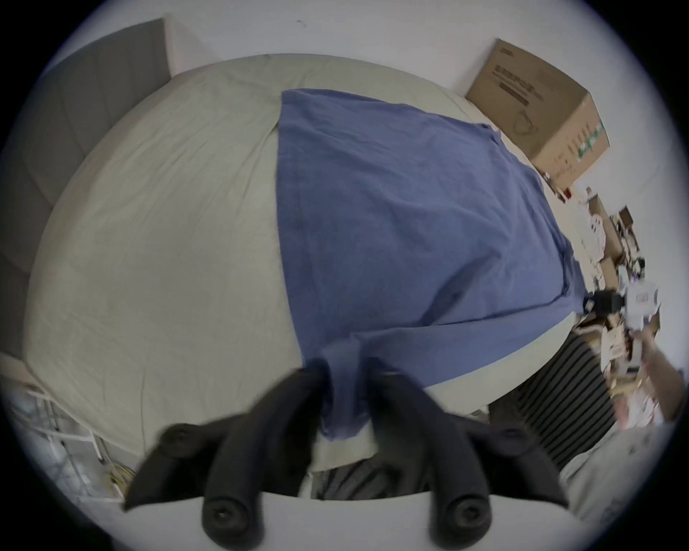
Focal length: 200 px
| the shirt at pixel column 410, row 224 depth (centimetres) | 17.9 |
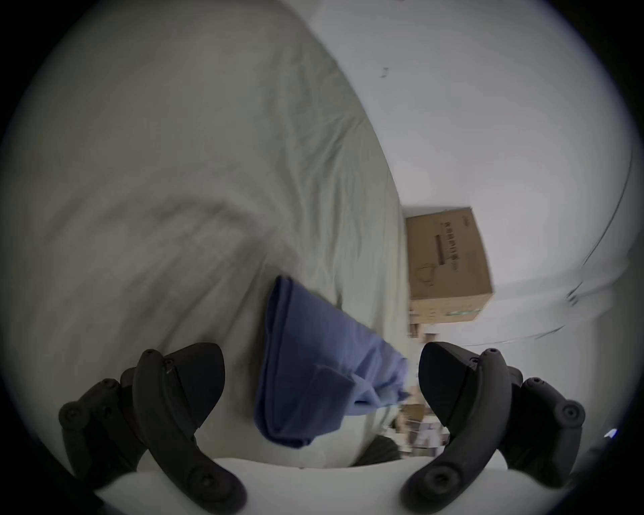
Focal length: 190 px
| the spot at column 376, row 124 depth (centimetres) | 73.8 |
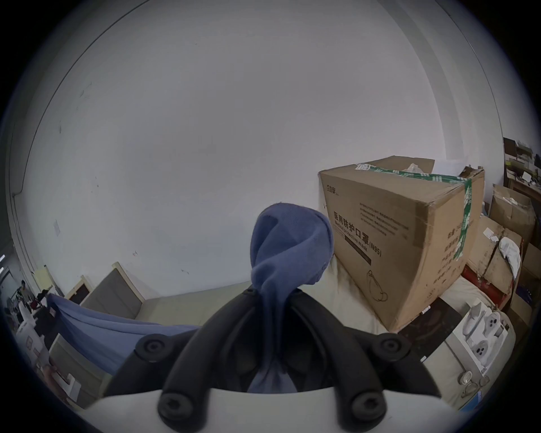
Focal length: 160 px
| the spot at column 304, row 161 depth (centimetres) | 76.2 |
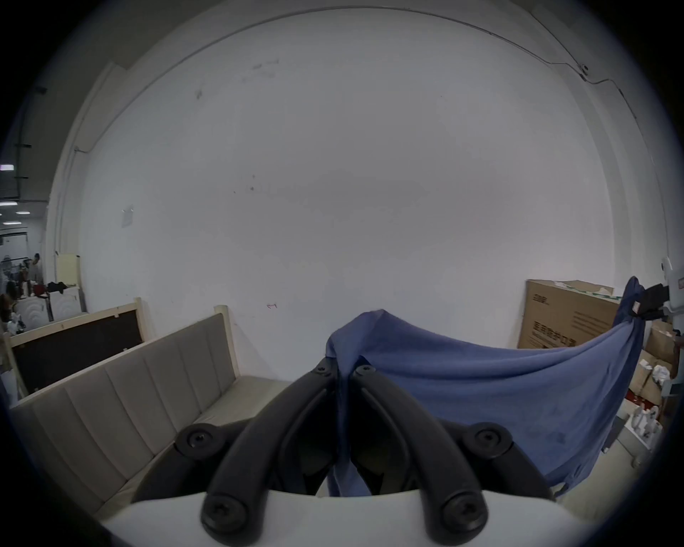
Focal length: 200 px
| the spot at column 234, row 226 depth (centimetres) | 86.6 |
